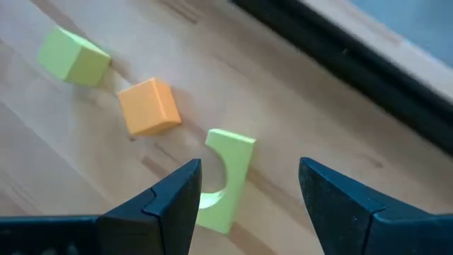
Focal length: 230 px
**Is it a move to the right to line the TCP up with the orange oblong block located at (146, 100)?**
Nope.

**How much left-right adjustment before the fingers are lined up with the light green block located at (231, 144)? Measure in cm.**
1.0 to the left

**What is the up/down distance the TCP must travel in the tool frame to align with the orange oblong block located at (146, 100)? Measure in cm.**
2.0 up

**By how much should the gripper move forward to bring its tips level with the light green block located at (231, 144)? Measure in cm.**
3.3

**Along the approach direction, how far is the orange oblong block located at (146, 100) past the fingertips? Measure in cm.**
5.2

